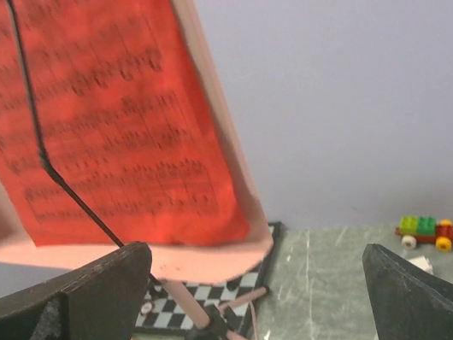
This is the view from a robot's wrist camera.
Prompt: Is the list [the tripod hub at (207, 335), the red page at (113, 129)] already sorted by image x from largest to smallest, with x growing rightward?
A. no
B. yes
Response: B

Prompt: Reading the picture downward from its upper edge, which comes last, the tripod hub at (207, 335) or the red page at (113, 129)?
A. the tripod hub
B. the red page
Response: A

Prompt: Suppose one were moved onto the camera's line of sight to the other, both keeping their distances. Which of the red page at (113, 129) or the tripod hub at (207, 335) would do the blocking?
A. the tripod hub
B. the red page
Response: B

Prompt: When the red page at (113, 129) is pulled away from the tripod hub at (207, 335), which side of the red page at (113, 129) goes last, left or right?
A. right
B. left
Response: A

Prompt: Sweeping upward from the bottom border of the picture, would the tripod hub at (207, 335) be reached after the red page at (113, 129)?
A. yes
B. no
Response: B

